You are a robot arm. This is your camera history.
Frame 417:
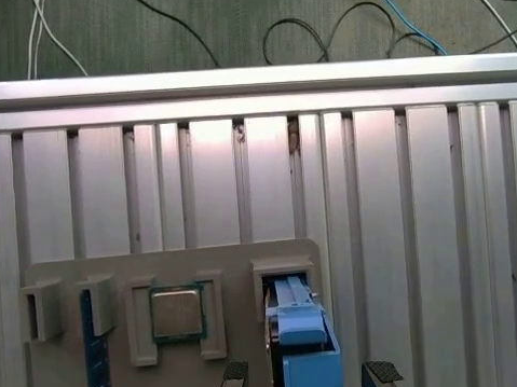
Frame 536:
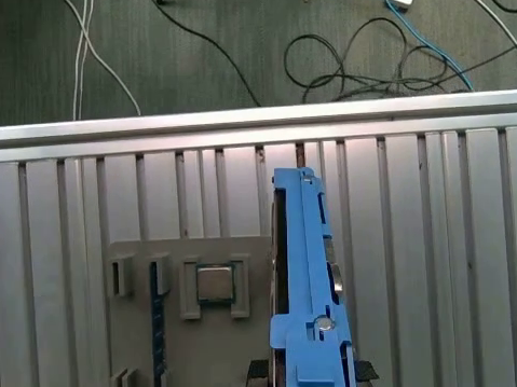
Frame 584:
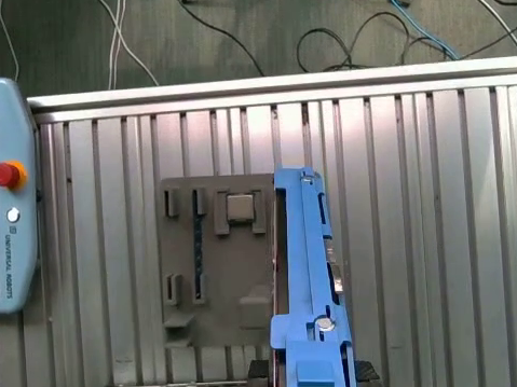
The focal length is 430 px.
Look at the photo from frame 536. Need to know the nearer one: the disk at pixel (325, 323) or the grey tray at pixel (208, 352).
The disk.

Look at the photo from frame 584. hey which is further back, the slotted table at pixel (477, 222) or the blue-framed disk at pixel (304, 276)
The slotted table.

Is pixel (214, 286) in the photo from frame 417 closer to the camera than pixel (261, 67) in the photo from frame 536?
Yes.

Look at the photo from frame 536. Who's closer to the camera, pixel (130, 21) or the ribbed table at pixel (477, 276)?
The ribbed table at pixel (477, 276).

